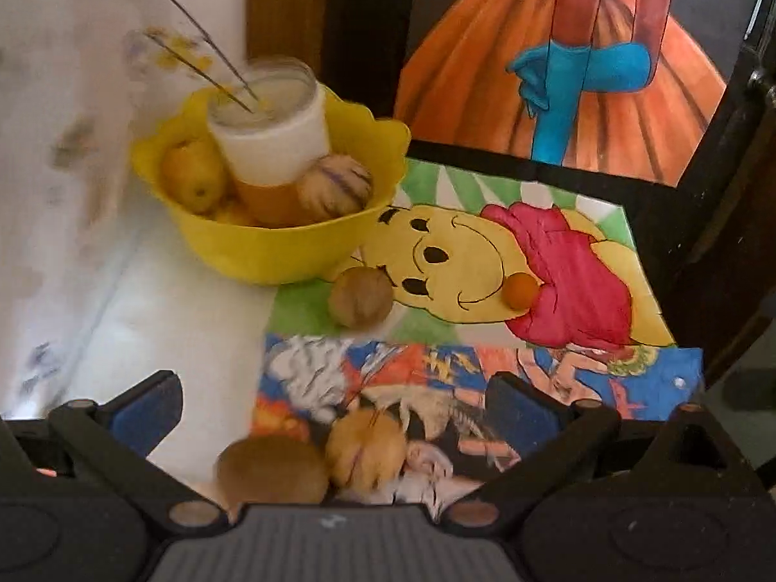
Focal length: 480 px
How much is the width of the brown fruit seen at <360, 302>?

roughly 0.047 m

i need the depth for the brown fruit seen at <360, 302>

roughly 0.340 m

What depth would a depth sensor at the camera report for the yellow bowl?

roughly 0.333 m

